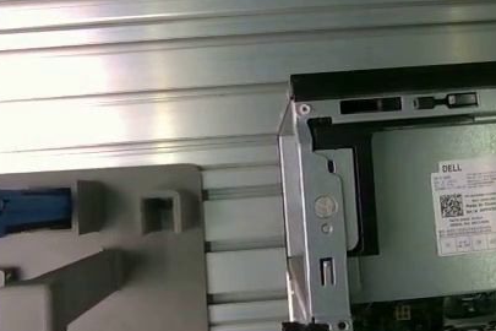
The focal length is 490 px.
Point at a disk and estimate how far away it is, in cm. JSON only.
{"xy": [5, 212], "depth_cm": 24.7}
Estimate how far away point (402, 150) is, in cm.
21.7
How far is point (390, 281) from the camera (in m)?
0.215
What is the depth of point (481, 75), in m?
0.211
